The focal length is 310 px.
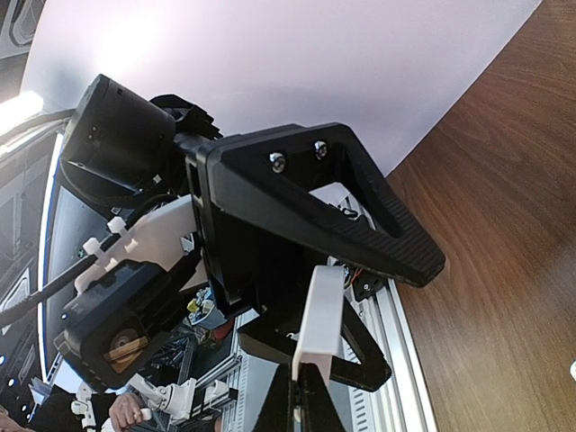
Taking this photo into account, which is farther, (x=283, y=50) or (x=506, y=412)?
(x=283, y=50)

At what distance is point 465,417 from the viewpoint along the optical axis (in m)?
0.245

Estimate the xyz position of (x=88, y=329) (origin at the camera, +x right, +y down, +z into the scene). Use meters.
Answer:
(-0.068, 0.039, 0.081)

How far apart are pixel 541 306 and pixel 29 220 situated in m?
4.649

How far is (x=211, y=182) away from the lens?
101mm

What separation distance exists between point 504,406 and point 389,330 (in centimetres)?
21.9

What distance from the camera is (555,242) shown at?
25.7cm

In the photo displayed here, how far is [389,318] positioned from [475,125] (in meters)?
0.370

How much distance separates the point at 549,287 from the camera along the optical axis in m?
0.242

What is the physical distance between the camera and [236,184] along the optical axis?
96mm

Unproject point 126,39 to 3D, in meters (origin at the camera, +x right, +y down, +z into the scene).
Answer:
(-0.363, -0.383, 0.526)

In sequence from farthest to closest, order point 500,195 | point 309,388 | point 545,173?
point 500,195, point 545,173, point 309,388

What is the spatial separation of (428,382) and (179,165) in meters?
0.364

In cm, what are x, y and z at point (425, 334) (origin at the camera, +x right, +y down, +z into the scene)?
(17.9, 16.2, 36.3)

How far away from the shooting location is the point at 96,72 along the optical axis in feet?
1.846

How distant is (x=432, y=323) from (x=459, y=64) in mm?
529

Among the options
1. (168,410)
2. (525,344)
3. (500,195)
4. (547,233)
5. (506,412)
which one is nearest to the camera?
(506,412)

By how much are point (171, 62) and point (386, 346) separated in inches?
26.46

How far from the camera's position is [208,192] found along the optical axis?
11.2cm

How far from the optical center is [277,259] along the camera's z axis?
152 mm

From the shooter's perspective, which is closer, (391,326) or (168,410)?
(391,326)

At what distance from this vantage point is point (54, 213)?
3.606 metres

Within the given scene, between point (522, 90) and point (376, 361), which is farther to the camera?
point (522, 90)
